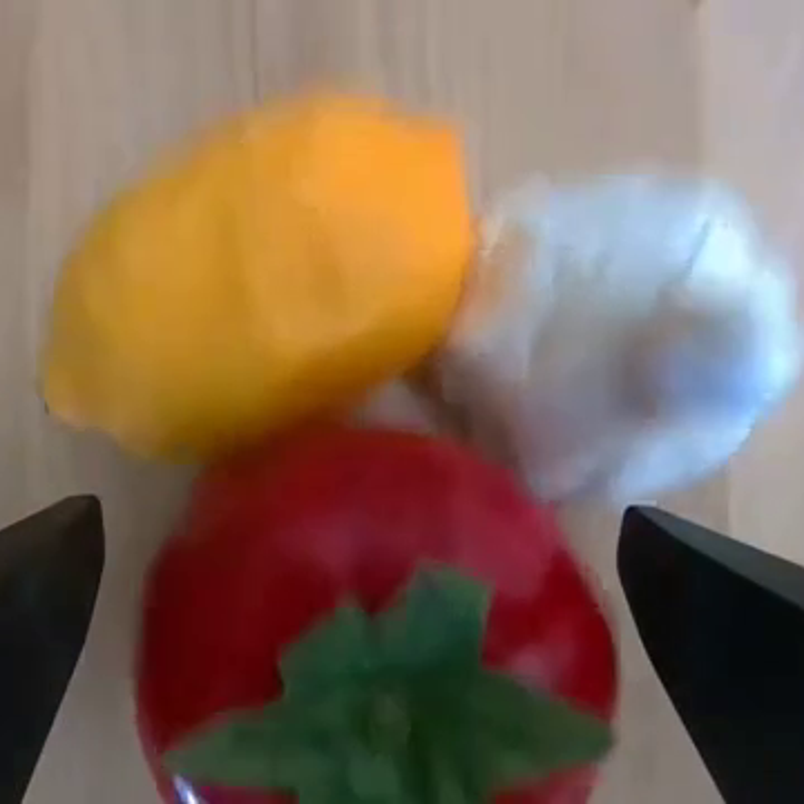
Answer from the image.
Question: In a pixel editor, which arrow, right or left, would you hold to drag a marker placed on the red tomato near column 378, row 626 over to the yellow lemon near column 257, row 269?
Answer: left

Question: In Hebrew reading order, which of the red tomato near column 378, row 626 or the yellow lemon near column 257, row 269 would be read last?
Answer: the yellow lemon

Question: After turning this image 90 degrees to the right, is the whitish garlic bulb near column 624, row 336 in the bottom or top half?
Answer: bottom

